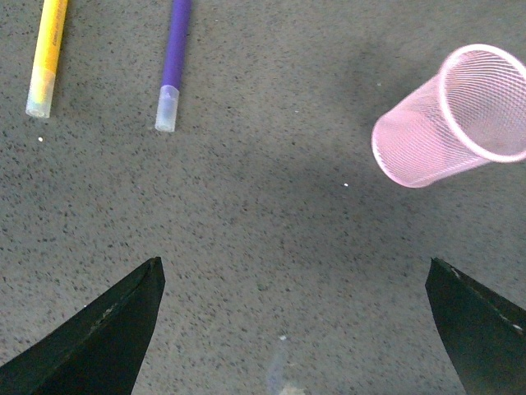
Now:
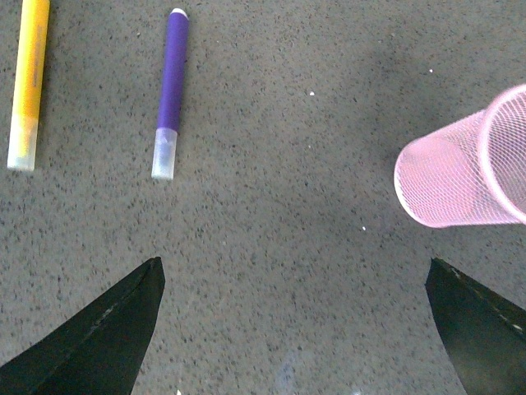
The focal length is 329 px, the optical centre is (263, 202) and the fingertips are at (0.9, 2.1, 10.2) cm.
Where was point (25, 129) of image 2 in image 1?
[44, 80]
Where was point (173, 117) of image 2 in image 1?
[176, 78]
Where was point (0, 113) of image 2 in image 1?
[21, 69]
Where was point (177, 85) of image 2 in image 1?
[180, 50]
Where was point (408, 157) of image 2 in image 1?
[383, 123]
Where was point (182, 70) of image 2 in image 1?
[184, 39]
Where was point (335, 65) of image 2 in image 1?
[318, 45]
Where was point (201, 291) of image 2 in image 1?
[197, 233]
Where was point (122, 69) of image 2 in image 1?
[131, 38]
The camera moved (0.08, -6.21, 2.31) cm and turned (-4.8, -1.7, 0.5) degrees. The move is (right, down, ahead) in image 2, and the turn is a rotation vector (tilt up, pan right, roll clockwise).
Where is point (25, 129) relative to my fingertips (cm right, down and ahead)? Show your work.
Match in image 1: (44, 80)
Lens distortion: small
Without the rotation = (44, 80) rotated by (4.8, 1.7, -0.5) degrees = (49, 52)
Parallax in y = 52 - 129 = -77 px
Pixels from centre = 52 - 202 = -150 px
Depth = (focal length * move down - pixels from centre * move ahead) / parallax = (329 * (-6.21) - (-150) * 2.31) / (-77) = (-2043.09 - (-346.5)) / (-77) = -1696.59 / (-77) = 22.0 cm
Right of the camera ~ -16.1 cm
Down from the camera ~ -4.9 cm
Offset = (right, down, depth) - fingertips = (-16.1, -4.9, 22.0) - (0.9, 2.1, 10.2) = (-17.0, -7.0, 11.8) cm
Would the fingertips close on that exact spot? no
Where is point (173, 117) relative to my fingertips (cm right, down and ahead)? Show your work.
Match in image 1: (176, 78)
Lens distortion: small
Without the rotation = (176, 78) rotated by (4.8, 1.7, -0.5) degrees = (182, 47)
Parallax in y = 47 - 117 = -70 px
Pixels from centre = 47 - 202 = -155 px
Depth = (focal length * move down - pixels from centre * move ahead) / parallax = (329 * (-6.21) - (-155) * 2.31) / (-70) = (-2043.09 - (-358.05)) / (-70) = -1685.04 / (-70) = 24.1 cm
Right of the camera = (x - centre x) * depth / focal length = (173 - 263) * 24.1 / 329 = -6.6 cm
Down from the camera = (y - centre y) * depth / focal length = (117 - 202) * 24.1 / 329 = -6.2 cm
Offset = (right, down, depth) - fingertips = (-6.6, -6.2, 24.1) - (0.9, 2.1, 10.2) = (-7.5, -8.3, 13.9) cm
Would the fingertips close on that exact spot? no
